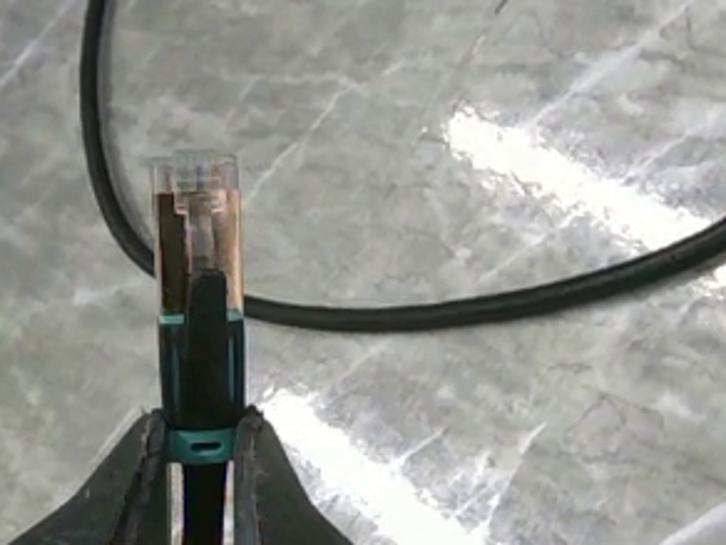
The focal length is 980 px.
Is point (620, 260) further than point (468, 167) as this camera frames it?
No

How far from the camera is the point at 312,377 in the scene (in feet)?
0.917

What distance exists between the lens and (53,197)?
355mm

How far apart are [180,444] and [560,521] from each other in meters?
0.134

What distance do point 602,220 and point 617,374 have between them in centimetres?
3.9

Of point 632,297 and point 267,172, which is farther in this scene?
point 267,172

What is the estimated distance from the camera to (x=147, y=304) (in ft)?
1.044

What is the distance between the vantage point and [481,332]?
0.849 ft

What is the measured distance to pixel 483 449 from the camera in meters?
0.250

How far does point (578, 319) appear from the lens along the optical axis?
9.74 inches

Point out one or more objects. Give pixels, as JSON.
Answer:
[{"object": "clear plug", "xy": [192, 242]}]

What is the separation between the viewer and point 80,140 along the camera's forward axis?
0.355 meters

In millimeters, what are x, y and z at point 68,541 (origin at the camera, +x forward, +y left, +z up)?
(90, 28, -26)

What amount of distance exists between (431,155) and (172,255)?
157mm

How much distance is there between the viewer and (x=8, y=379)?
34.2 cm

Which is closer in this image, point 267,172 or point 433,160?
point 433,160

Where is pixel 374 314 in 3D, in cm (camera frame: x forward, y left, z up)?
(27.2, -0.3, -1.2)

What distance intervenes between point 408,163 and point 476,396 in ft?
0.232
